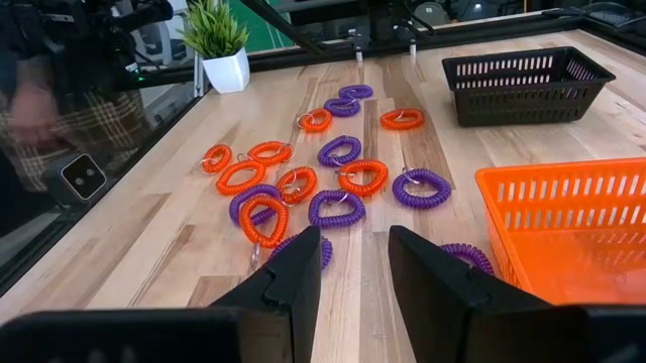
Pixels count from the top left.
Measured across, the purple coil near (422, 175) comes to 2 inches.
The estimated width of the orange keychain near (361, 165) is 2 inches.
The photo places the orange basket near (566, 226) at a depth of 10 inches.
